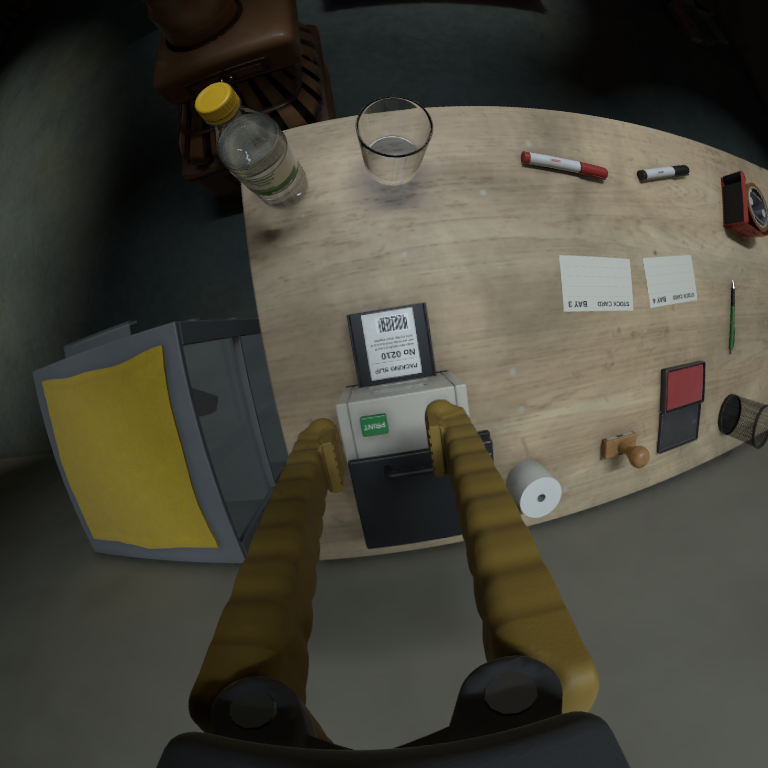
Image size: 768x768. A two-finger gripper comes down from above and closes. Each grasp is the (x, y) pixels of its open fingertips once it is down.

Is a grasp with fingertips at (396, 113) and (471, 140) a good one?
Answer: No

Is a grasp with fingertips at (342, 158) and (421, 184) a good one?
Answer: No

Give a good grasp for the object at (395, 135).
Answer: [[356, 158], [428, 163]]

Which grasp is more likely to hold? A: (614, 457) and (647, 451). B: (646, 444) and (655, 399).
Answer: A

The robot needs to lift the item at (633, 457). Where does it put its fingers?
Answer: [[621, 458], [641, 443]]

